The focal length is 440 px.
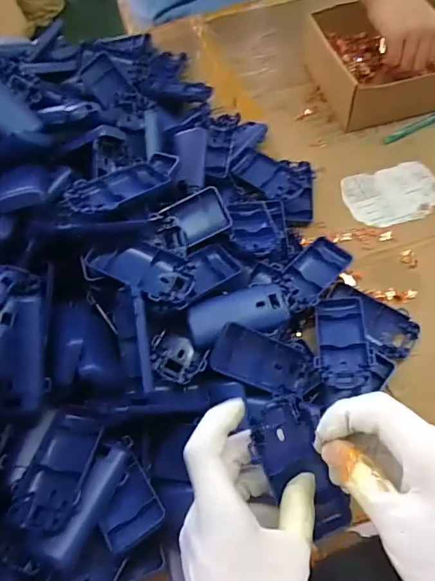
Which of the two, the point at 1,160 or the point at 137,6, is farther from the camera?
the point at 137,6

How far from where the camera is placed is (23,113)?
0.43m

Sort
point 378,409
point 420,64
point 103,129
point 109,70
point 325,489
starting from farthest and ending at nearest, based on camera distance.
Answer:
point 420,64, point 109,70, point 103,129, point 325,489, point 378,409

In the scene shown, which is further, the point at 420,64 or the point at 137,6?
the point at 137,6

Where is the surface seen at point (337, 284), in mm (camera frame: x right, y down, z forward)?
(125, -6, 461)

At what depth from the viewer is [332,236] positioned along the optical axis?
20.06 inches

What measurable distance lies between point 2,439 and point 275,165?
1.331ft

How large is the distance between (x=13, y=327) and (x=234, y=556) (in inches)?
8.68

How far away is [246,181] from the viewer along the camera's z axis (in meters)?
0.53

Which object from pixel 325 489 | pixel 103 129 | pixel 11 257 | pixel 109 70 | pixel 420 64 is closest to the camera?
pixel 325 489

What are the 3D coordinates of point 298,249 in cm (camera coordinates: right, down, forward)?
(8.6, -4.4, 47.4)

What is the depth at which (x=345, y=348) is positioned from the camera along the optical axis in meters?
0.41

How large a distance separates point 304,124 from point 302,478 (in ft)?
1.52

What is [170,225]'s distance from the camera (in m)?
0.42

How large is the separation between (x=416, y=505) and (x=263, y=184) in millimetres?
379

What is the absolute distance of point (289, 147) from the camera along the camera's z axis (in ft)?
1.89

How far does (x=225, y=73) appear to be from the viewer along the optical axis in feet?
2.18

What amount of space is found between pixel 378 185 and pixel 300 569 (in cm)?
43.3

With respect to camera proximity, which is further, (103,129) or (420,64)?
(420,64)

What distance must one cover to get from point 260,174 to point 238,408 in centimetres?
32.3

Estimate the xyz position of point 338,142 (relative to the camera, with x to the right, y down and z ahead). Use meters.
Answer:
(0.160, -0.195, 0.584)

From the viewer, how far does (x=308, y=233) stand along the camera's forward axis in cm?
51.1

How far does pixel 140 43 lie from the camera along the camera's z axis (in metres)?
0.65
